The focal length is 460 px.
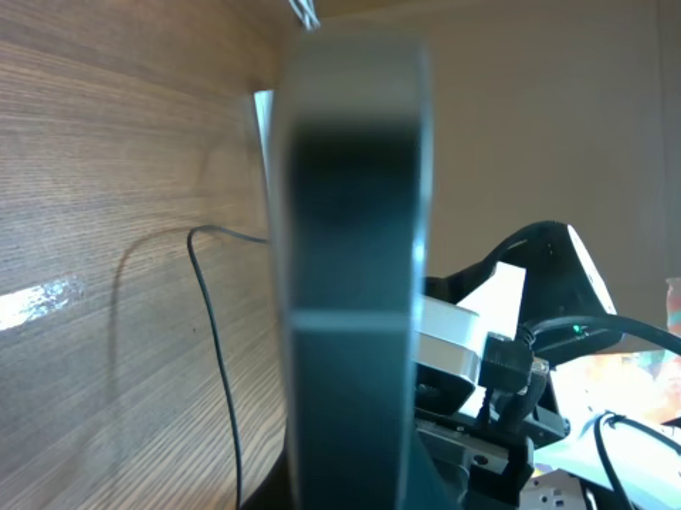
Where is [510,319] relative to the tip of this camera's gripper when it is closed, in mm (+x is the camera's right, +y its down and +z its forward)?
(50, -14, 45)

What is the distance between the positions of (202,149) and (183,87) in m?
0.060

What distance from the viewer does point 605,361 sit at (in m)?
2.496

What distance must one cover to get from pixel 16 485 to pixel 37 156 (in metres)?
0.186

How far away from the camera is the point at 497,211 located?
3.055 feet

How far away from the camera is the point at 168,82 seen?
42.2 centimetres

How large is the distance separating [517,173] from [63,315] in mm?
834

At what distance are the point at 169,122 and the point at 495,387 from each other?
1.243 feet

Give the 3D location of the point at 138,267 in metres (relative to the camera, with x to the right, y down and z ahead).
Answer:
(-0.155, 0.009, 0.359)

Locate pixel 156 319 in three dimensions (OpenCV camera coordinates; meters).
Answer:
(-0.146, 0.052, 0.373)

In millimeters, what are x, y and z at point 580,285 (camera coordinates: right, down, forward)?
(112, 14, 209)

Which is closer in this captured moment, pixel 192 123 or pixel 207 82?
pixel 192 123

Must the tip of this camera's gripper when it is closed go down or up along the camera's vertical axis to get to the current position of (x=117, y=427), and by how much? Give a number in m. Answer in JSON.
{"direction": "down", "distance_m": 0.085}

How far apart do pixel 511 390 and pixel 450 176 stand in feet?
2.757

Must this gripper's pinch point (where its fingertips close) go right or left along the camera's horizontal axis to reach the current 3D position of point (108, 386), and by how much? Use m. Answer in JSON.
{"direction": "left", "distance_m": 0.160}

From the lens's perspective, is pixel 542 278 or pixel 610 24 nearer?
pixel 542 278

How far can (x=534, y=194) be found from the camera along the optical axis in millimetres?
906

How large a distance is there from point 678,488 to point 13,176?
1.593 ft

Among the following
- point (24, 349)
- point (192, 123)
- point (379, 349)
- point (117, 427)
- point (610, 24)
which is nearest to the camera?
point (379, 349)

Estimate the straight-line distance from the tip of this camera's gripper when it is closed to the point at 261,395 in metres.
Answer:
0.475

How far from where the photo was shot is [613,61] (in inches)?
32.66

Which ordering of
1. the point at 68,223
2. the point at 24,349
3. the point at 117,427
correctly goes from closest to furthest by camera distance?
the point at 24,349 → the point at 68,223 → the point at 117,427

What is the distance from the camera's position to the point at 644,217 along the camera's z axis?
87.1cm

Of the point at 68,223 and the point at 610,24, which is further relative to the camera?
the point at 610,24

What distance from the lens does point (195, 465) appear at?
0.401 meters

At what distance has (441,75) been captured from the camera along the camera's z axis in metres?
0.896

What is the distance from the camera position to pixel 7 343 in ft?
0.829
